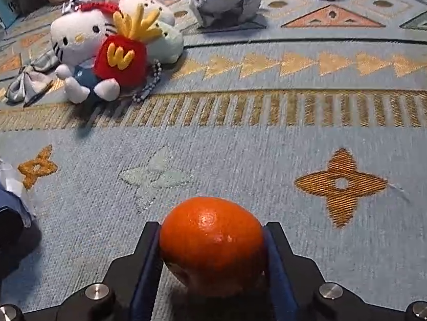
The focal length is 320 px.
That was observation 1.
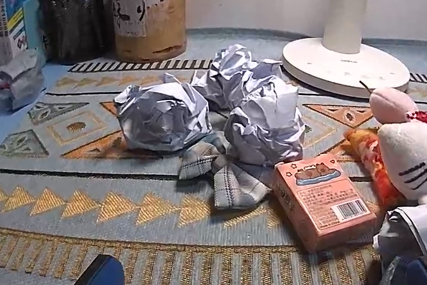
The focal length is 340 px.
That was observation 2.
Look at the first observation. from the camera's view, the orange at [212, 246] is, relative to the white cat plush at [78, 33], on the right.
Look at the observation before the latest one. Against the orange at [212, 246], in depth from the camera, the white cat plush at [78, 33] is farther.
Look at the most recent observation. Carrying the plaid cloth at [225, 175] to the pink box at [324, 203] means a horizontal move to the right in the frame.
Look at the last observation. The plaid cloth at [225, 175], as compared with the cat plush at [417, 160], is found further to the left in the image.
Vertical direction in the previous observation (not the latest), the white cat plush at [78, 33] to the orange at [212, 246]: down.
